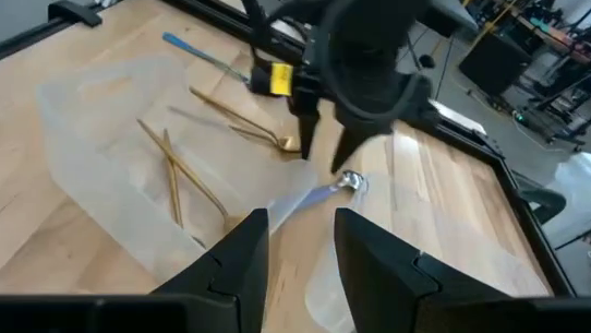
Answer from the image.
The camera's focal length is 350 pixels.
Compared with point (252, 263), is point (546, 114) closer to the camera?
Answer:
No
Which is further into the scene, point (393, 161) or point (541, 19)?
Answer:
point (541, 19)
Could you tell me how far apart point (393, 161) and point (541, 19) really are? Answer in metres. Digits only.
Answer:
5.641
